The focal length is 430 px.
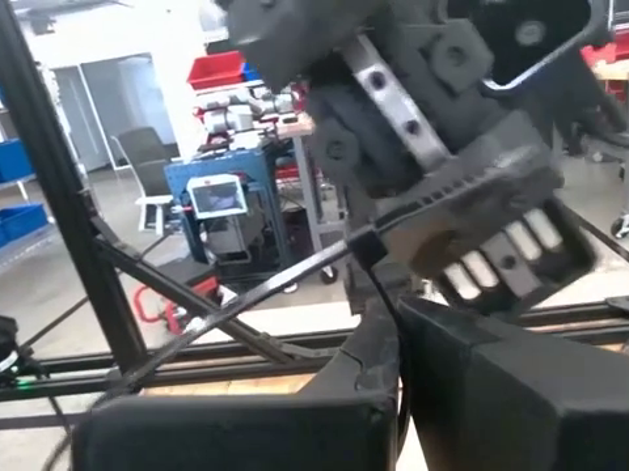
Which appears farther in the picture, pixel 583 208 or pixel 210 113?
pixel 583 208

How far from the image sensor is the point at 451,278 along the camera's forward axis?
0.162m

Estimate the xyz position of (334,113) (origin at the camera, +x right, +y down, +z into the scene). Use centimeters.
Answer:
(0.8, -4.5, 15.5)

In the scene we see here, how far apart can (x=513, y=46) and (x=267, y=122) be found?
249.6 cm

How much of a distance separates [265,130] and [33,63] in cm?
205.1

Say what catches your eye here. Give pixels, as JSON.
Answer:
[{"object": "zipties", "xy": [265, 289]}]

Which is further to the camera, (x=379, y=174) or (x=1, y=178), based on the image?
(x=1, y=178)

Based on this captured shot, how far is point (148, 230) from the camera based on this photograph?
299.7 cm

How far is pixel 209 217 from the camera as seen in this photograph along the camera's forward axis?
258.1 cm

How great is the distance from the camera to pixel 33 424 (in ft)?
6.357

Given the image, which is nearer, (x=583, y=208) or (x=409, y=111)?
(x=409, y=111)

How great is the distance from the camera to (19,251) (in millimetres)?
3578

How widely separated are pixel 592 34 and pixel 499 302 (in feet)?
0.339

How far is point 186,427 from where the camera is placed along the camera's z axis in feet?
0.118

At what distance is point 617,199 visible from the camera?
2888 mm

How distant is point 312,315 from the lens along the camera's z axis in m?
0.735

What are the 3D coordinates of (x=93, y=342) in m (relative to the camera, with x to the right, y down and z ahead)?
(-1.203, 0.587, 2.435)

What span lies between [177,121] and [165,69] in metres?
0.543
